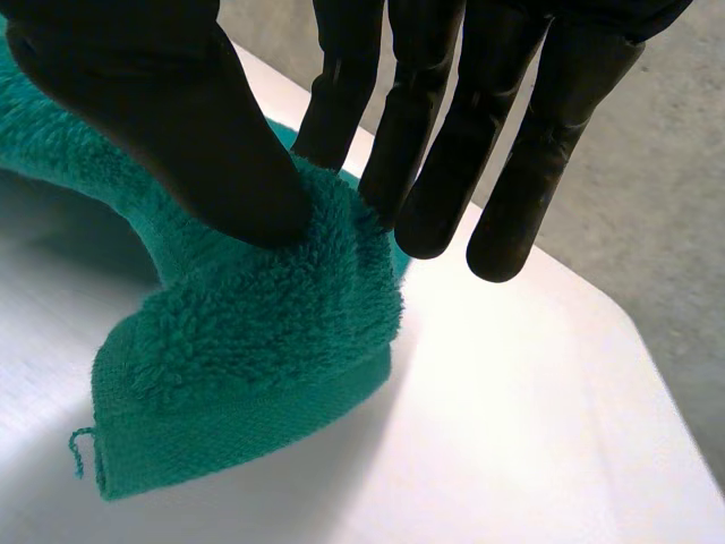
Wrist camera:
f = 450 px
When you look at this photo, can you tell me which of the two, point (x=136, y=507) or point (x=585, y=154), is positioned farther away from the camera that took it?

point (x=585, y=154)

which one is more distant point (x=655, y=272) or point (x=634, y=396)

point (x=655, y=272)

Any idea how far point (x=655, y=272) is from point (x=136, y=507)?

about 68.3 centimetres

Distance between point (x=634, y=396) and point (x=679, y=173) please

about 31.9 centimetres

